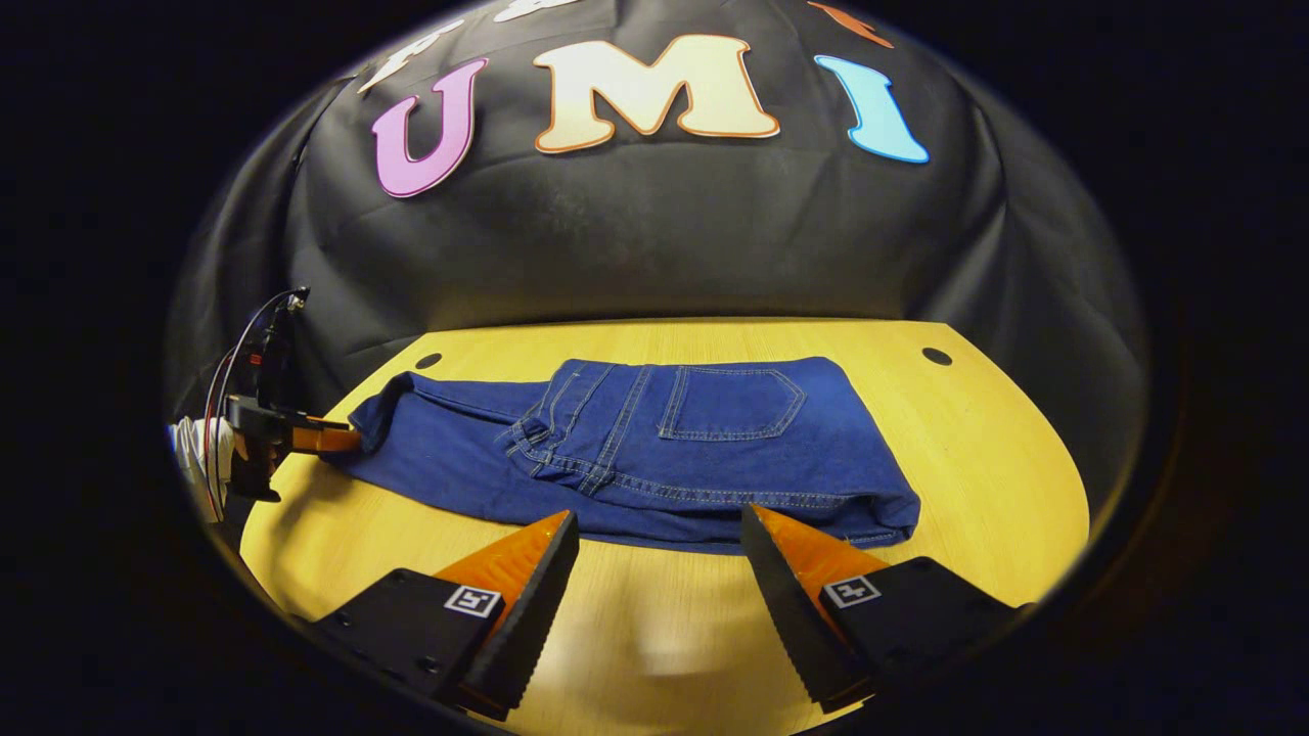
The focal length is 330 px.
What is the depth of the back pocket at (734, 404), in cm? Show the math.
Real size ≈ 12.2 cm
Opposite edges: (668, 402), (799, 407)
Size in pixels = √((799 − 668)² + (407 − 402)²) = 131 px
Distance = focal length × real size ÷ size in pixels = 330 × 12.2 ÷ 131 = 30.7 cm
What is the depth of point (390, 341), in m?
0.621
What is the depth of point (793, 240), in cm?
44.2
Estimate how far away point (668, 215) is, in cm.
43.9
